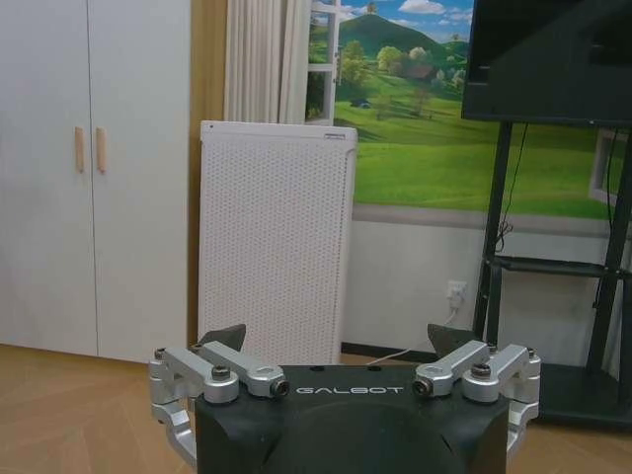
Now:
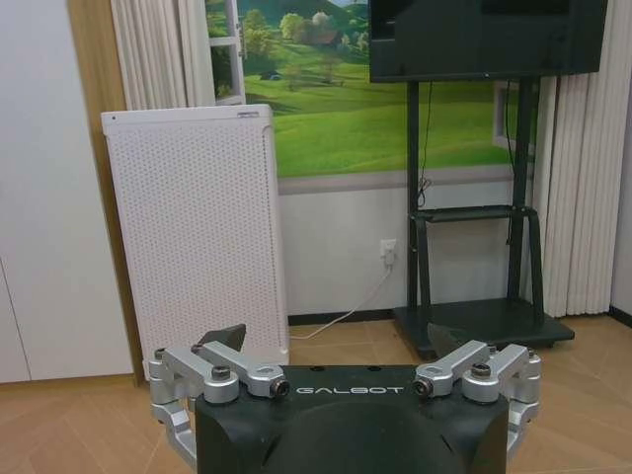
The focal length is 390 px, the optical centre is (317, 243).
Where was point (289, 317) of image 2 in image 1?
[343, 344]
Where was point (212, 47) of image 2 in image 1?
[310, 72]
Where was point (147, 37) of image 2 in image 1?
[253, 58]
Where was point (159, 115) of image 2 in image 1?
[252, 127]
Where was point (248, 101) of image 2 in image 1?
[336, 125]
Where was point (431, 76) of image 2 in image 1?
[527, 118]
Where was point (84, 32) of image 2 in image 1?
[200, 49]
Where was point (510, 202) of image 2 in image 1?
[602, 262]
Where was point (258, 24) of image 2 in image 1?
[356, 54]
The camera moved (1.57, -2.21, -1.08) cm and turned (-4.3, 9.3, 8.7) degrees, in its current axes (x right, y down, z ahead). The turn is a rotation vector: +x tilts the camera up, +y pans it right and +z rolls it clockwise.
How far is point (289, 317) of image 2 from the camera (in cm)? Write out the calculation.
Same point in image 1: (343, 344)
Lens distortion: small
With the camera's turn undone = (343, 344) rotated by (4.3, -9.3, -8.7) degrees = (292, 313)
Shift in y = 313 − 317 = -4 px, too small to triangulate
Depth by eye ≈ 204.6 cm
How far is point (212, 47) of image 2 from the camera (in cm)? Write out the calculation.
Same point in image 1: (310, 72)
Lens distortion: small
With the camera's turn undone = (310, 72) rotated by (4.3, -9.3, -8.7) degrees = (215, 40)
Shift in y = 40 − 47 = -7 px, too small to triangulate
Depth by eye ≈ 172.9 cm
